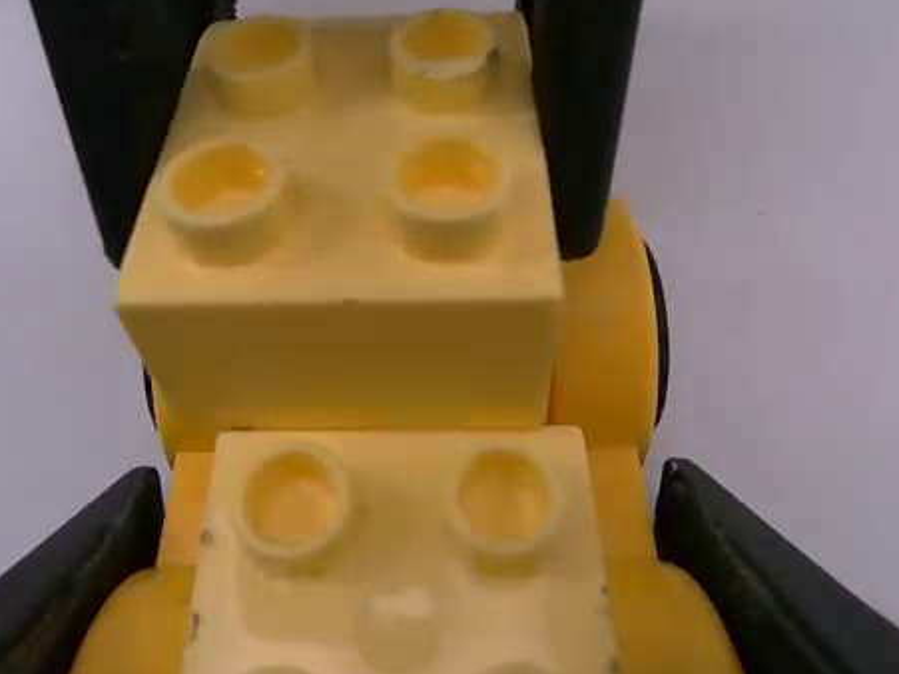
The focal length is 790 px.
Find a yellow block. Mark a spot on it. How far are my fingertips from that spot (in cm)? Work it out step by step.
Where the fingertips would meet: pixel (414, 511), depth ≈ 9.5 cm
Yellow block: pixel (608, 353), depth ≈ 8.4 cm
Ahead = object depth − fingertip depth = 8.4 − 9.5 = -1.1 cm
Right of the fingertips ≈ 2.1 cm
Down from the fingertips ≈ -2.1 cm
Straight-line distance = √(ahead² + right² + down²) = √((-1.1)² + 2.1² + (-2.1)²) = 3.2 cm
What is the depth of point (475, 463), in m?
0.063
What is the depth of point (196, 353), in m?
0.064
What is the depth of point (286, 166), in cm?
6.6
